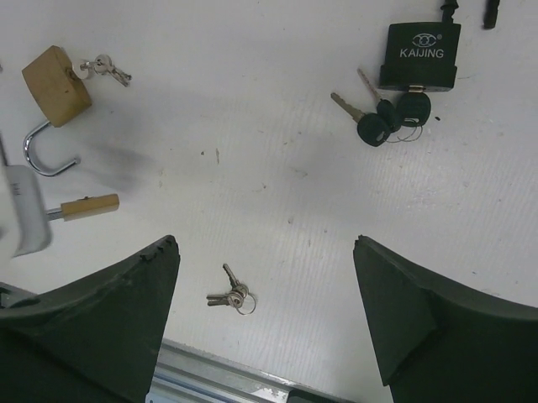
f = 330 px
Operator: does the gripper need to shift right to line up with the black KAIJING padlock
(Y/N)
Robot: Y
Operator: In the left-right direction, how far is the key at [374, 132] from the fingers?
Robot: right: 9.2 cm
